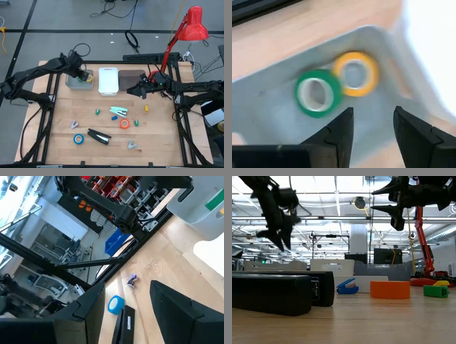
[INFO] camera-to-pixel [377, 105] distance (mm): 233
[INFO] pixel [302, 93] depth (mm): 196
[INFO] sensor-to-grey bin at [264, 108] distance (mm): 217
